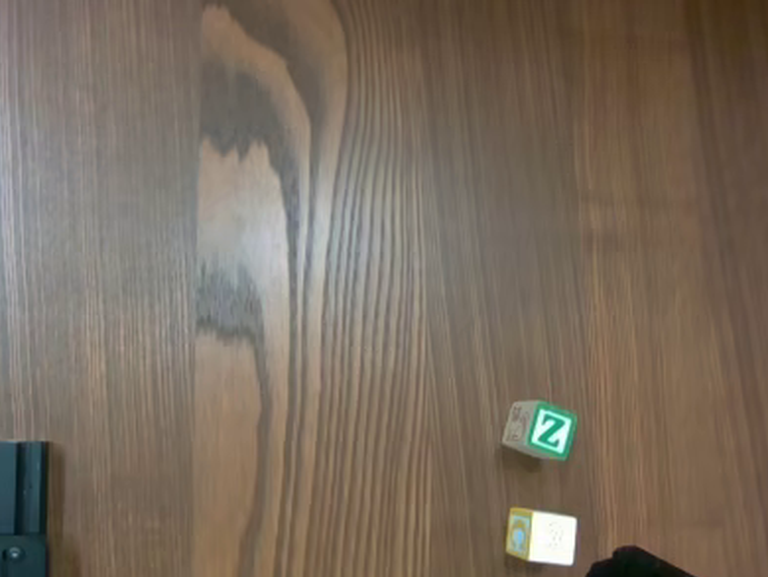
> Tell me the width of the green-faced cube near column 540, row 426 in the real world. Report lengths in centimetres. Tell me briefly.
3.9 cm
